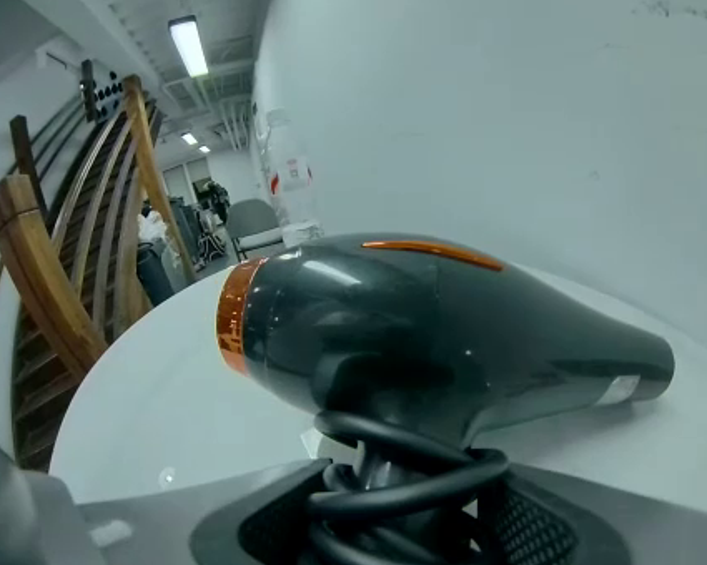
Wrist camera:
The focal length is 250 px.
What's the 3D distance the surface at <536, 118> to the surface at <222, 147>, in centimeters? 525.7
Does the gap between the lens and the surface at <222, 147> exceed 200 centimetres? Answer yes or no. yes
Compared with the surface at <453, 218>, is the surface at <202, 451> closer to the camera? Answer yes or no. yes
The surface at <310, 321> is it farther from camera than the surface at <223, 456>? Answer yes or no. no
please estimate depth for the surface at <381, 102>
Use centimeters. 56.0
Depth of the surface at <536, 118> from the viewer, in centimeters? 24.7
